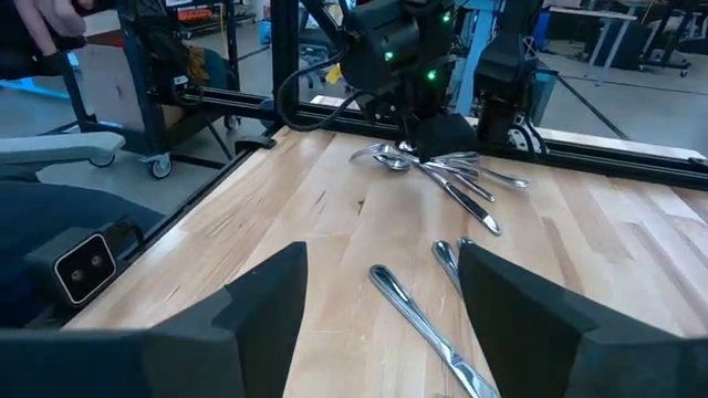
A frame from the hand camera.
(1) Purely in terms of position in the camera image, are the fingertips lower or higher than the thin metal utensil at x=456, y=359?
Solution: higher
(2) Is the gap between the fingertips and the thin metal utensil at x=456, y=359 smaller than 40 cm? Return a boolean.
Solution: true
